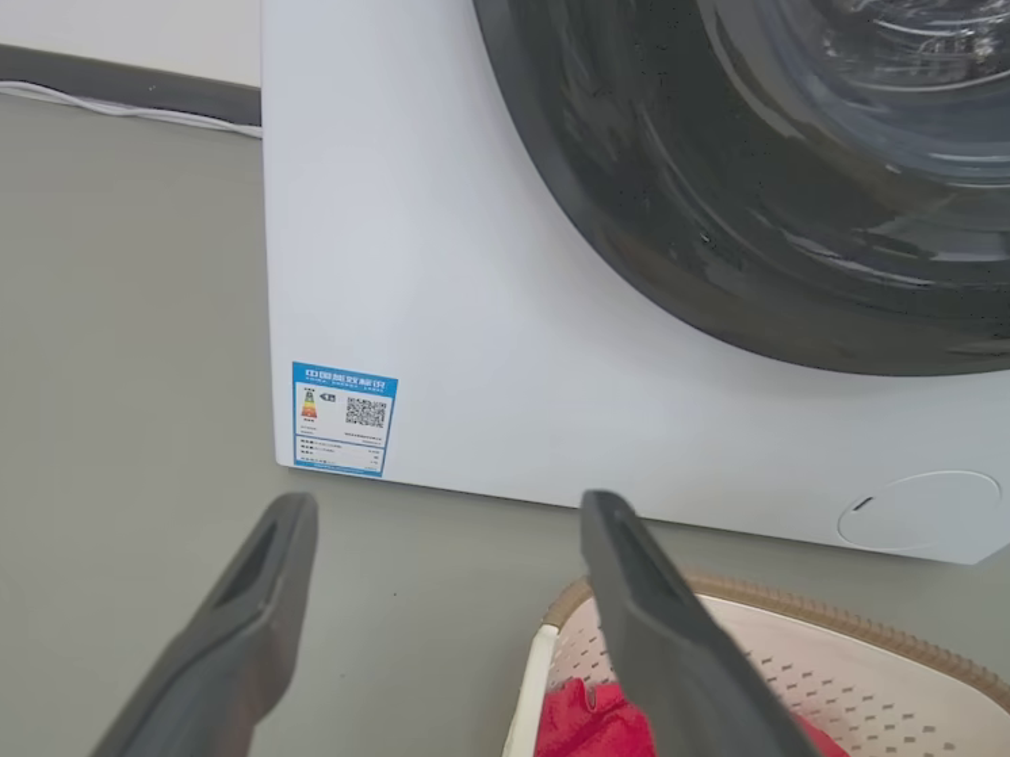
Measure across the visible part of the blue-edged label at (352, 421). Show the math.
True size ~ 6.4 cm
Endpoints: (293, 413), (389, 427)
Size in pixels = sqrt((389 - 293)**2 + (427 - 413)**2) = 97 px
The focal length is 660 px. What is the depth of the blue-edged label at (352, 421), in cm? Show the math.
Depth = focal length * true size / size in pixels = 660 * 6.4 / 97 = 43.5 cm
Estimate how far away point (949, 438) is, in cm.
41.8
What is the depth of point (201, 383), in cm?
55.5
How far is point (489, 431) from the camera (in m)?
0.437
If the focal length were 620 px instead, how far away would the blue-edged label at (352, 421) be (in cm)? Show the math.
Depth = focal length * true size / size in pixels = 620 * 6.4 / 97 = 40.9 cm
